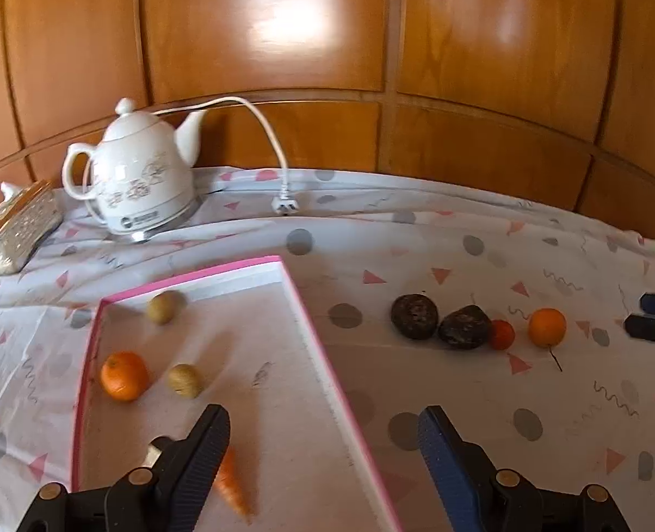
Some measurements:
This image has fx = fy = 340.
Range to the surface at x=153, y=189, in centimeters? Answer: 39cm
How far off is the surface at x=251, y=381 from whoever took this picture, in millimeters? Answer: 237mm
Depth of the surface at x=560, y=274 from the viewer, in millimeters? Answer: 386mm
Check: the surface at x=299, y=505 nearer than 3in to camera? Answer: No
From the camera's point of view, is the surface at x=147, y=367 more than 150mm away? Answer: Yes
